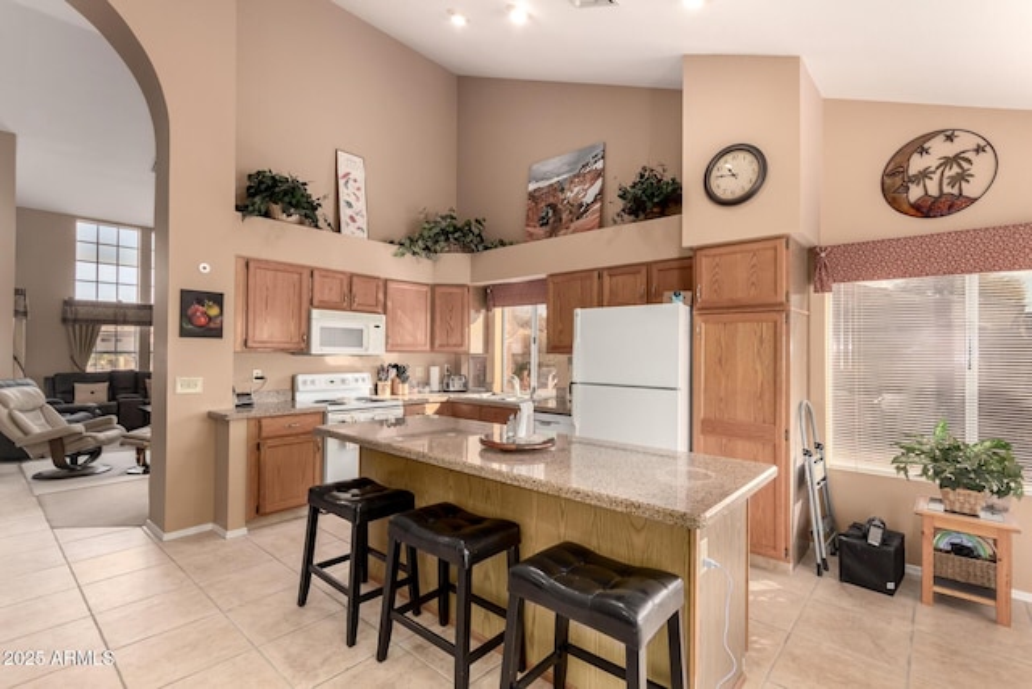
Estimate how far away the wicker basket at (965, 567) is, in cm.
282.2
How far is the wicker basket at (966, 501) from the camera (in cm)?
281.9
